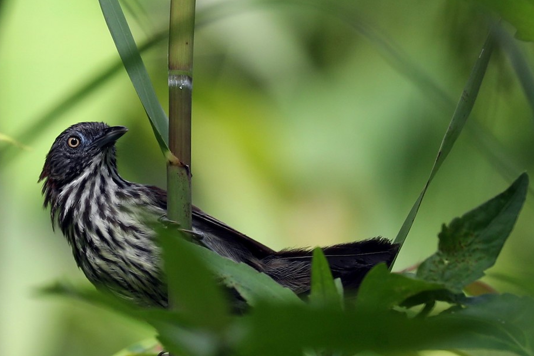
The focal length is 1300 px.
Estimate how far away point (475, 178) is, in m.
0.946
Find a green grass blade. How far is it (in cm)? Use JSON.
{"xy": [452, 131], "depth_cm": 59.8}
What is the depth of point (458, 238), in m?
0.663
